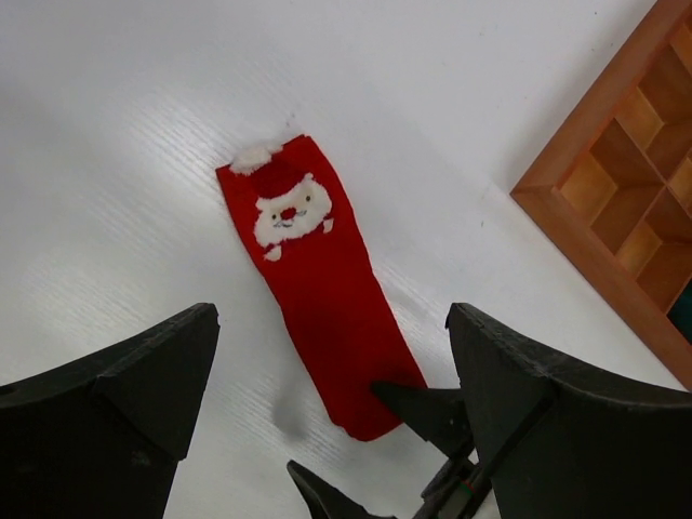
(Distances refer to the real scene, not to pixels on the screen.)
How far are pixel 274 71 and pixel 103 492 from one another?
11.23 inches

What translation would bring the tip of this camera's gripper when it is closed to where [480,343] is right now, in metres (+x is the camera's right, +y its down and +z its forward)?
(0.042, 0.005, -0.032)

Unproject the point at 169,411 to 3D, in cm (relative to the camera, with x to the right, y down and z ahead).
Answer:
(-4.8, 3.9, 11.1)

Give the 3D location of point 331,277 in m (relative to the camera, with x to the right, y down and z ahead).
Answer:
(-0.014, 0.009, 0.325)

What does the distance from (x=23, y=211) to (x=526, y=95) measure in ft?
1.279

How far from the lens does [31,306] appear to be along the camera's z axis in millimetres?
268

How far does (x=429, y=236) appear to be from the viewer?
351mm

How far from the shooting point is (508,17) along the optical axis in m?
0.353

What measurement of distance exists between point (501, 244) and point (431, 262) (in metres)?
0.070

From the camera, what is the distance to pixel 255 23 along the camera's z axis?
29.3 cm

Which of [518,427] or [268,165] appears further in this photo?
[268,165]

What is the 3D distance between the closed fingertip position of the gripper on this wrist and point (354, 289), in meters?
0.182

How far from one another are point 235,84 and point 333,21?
8.8 cm

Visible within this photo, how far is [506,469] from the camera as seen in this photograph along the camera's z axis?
9.9 cm

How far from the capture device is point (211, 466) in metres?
0.314

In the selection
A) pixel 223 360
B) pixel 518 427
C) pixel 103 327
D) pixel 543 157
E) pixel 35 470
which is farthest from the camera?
pixel 543 157

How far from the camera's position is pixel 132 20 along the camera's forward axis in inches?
10.64

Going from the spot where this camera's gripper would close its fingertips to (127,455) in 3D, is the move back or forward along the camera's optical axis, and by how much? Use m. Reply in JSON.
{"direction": "back", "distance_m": 0.059}

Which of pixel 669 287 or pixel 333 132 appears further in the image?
pixel 669 287

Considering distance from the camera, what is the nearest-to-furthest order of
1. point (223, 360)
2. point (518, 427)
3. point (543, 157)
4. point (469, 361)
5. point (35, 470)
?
point (35, 470) < point (518, 427) < point (469, 361) < point (223, 360) < point (543, 157)

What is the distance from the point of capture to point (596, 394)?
0.224ft

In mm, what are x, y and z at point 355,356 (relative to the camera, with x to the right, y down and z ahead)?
(5, 72, 335)

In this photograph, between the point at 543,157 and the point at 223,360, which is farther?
the point at 543,157

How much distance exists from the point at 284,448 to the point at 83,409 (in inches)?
11.04

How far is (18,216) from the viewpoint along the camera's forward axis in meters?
0.261

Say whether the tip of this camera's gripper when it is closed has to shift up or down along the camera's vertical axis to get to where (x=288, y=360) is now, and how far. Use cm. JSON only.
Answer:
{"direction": "down", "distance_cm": 5.7}
